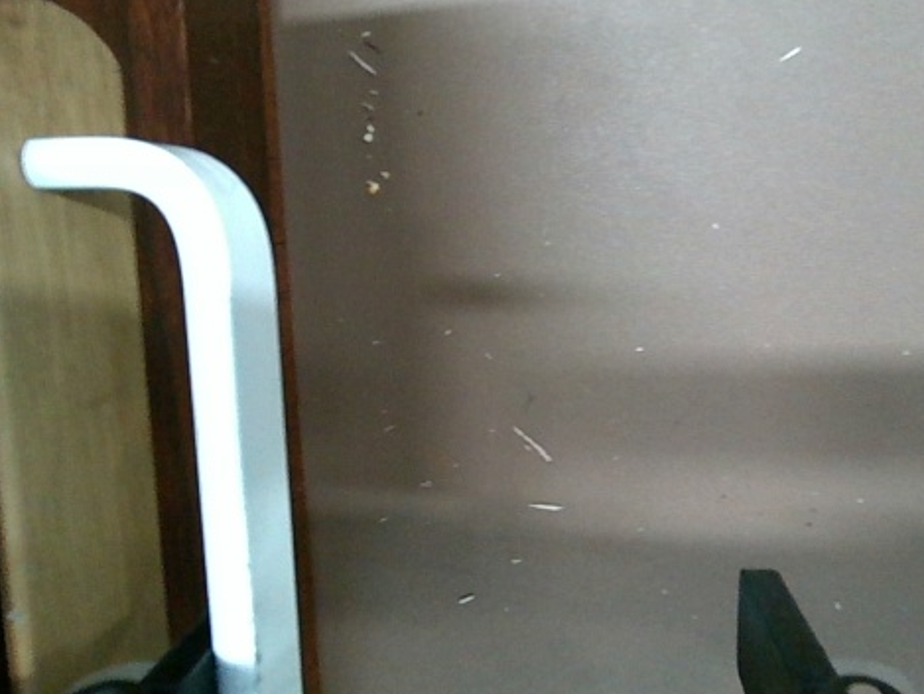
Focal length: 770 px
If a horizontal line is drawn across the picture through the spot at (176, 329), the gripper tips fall below it.
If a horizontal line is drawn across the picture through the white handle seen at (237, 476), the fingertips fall below it.
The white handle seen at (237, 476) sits 3.0 in from the gripper's fingertips.
